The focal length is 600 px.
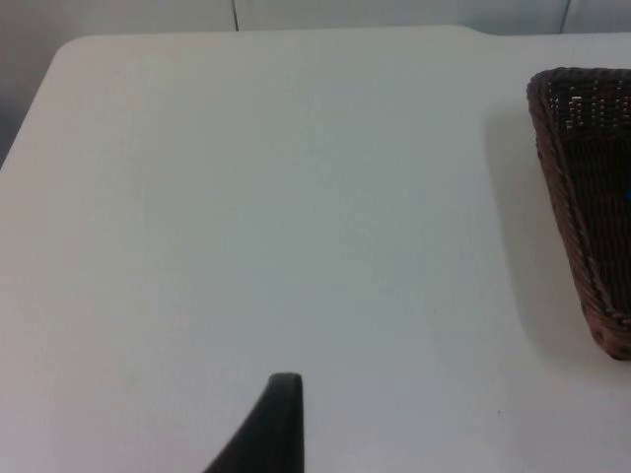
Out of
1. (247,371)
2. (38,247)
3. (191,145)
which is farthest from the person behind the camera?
(191,145)

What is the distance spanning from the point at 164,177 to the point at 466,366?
32.6cm

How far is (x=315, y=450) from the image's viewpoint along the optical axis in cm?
40.4

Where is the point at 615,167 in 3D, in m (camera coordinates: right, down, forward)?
(0.271, -0.074, 0.558)

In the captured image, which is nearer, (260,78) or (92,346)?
(92,346)

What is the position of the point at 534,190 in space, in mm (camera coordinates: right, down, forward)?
(197, -52, 556)

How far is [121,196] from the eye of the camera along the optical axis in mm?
561

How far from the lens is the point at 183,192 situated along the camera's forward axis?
56.4 cm

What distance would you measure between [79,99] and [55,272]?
0.242 m

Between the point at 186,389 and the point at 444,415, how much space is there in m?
0.182

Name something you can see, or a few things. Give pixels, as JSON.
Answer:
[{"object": "basket", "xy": [582, 197]}]

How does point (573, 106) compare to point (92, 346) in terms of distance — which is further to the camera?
point (573, 106)

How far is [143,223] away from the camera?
539 millimetres

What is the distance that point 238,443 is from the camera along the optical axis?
4.62 inches

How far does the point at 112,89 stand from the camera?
2.200 ft

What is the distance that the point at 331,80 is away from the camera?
67.4cm

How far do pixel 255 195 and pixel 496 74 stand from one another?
315mm

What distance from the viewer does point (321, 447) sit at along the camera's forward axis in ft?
1.327
